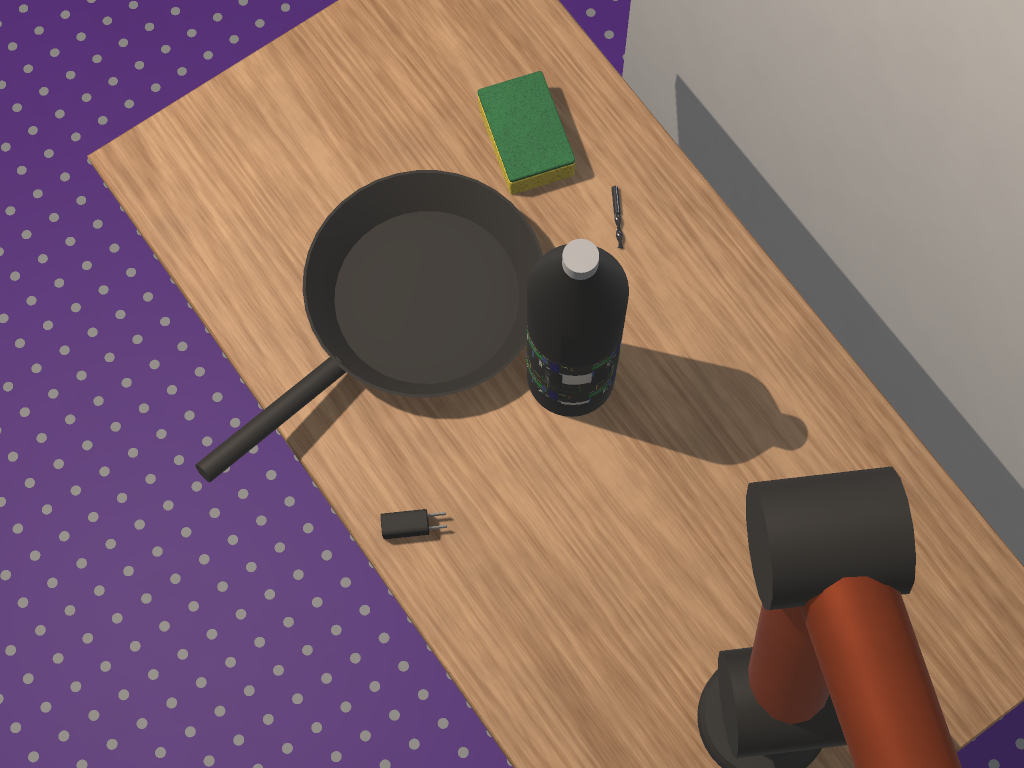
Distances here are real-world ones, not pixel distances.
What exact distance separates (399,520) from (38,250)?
1.281m

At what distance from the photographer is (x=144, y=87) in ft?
8.990

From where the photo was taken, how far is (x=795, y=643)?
123.9 centimetres

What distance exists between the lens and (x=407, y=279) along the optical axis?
169.4 cm

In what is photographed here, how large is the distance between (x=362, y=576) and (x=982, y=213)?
3.638 feet

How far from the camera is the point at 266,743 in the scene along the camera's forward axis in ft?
7.927

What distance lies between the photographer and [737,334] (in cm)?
167.8

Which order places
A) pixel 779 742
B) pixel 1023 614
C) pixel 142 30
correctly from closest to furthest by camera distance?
pixel 779 742 < pixel 1023 614 < pixel 142 30

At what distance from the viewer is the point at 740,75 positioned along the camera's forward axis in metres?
2.126

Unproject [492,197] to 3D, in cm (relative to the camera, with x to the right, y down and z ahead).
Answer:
(-2.0, -18.7, 168.3)

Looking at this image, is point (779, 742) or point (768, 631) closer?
point (768, 631)

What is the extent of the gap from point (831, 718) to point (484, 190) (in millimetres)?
631

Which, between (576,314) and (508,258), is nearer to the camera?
(576,314)

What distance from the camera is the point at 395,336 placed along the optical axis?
1.676 metres

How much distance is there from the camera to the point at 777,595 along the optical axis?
44.45 inches

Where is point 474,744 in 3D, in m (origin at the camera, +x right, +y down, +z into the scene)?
(-0.054, 0.518, 2.413)

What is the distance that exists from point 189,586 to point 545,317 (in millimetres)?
1226

